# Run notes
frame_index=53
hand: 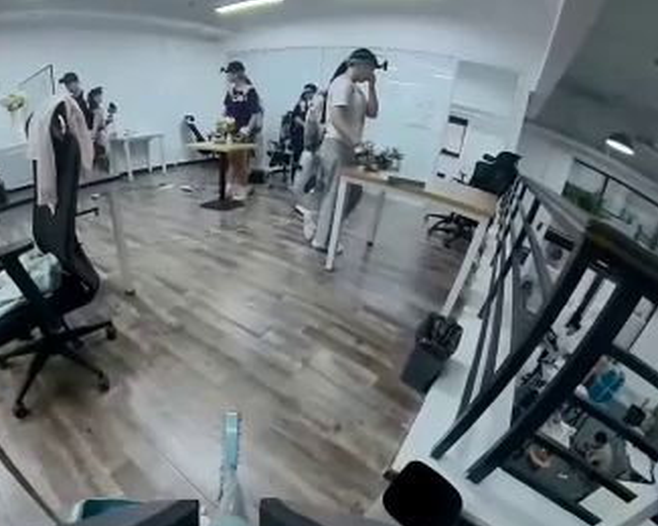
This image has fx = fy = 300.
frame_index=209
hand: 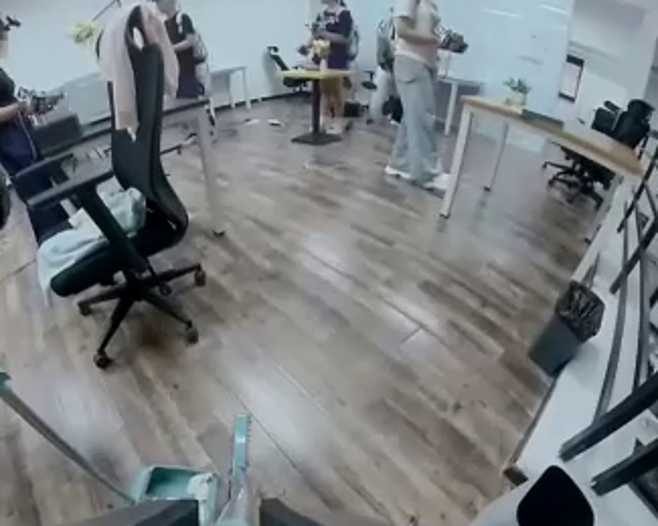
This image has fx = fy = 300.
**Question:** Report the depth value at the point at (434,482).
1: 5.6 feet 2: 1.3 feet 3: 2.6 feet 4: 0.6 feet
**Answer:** 3

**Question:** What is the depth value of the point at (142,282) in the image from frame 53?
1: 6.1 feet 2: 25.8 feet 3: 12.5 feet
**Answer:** 1

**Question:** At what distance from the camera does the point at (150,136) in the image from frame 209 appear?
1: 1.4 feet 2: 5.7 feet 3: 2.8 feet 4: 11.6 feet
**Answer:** 3

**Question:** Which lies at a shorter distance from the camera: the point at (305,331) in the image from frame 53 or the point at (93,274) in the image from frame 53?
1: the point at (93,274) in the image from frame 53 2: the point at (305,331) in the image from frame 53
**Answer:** 1

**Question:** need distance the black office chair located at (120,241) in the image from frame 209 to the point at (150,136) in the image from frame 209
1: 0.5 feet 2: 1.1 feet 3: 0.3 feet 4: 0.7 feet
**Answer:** 2

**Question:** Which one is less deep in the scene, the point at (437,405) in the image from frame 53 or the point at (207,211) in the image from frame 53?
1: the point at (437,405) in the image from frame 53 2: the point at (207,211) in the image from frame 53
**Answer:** 1

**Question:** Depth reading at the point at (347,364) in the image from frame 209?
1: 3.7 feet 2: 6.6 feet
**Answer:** 1

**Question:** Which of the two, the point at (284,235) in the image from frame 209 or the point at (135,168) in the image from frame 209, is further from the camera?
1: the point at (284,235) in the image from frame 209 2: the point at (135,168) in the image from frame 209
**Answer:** 1

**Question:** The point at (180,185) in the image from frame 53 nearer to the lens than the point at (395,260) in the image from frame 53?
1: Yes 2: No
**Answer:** 2

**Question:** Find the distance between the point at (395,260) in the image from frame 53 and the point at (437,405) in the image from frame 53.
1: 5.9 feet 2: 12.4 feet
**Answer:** 1

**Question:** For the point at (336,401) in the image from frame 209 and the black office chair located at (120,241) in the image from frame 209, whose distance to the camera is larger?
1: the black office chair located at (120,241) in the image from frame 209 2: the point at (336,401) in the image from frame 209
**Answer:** 2

